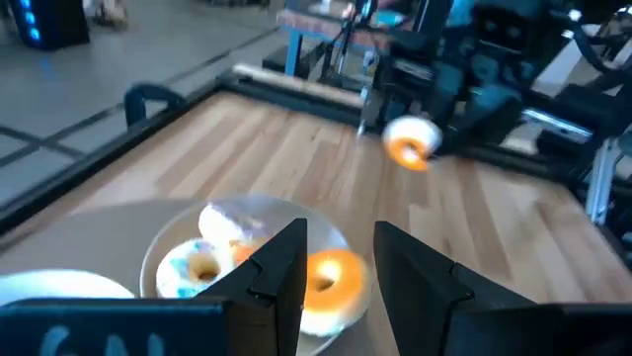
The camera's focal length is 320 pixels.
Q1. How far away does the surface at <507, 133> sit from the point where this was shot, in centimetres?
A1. 26.5 cm

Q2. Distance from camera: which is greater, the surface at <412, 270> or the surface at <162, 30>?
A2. The surface at <162, 30>

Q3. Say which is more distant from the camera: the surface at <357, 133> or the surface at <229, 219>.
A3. The surface at <357, 133>

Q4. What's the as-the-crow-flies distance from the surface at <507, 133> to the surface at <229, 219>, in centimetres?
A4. 25.1 cm

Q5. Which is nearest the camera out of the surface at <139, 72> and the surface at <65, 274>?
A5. The surface at <65, 274>

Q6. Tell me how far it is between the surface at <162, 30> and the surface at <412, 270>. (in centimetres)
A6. 500.7 cm

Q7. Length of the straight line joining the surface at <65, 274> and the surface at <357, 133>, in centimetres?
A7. 51.8 cm

